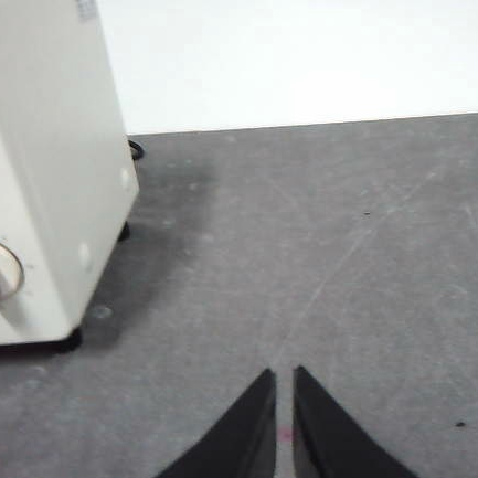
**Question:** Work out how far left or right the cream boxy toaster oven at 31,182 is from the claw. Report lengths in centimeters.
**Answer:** Left by 12.4 centimeters

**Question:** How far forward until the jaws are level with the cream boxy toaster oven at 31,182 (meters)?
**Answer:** 0.140 meters

